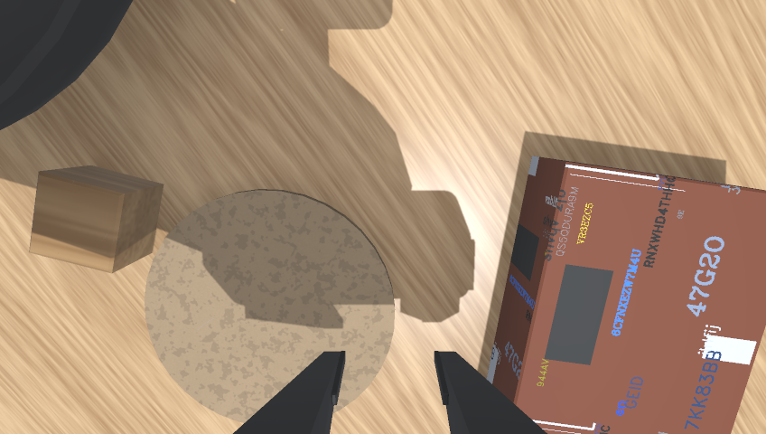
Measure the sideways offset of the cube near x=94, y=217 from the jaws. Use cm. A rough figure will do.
Left by 10 centimetres
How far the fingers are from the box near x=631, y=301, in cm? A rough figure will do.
8 centimetres
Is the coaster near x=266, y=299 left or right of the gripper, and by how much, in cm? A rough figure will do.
Left by 5 centimetres
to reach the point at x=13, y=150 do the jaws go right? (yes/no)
No
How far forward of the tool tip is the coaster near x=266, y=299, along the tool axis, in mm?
18 millimetres
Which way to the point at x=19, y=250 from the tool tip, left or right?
Left
